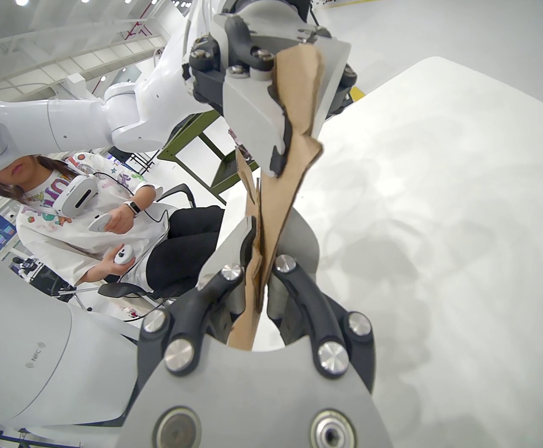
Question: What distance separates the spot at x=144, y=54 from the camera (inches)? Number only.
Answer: 193.4

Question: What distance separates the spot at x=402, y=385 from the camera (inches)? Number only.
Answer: 7.0

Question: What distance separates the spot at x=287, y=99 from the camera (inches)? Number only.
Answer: 2.6

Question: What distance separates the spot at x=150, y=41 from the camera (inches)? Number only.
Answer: 197.6

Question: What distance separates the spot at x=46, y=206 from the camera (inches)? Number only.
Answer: 23.5

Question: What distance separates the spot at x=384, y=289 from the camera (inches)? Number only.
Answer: 9.0

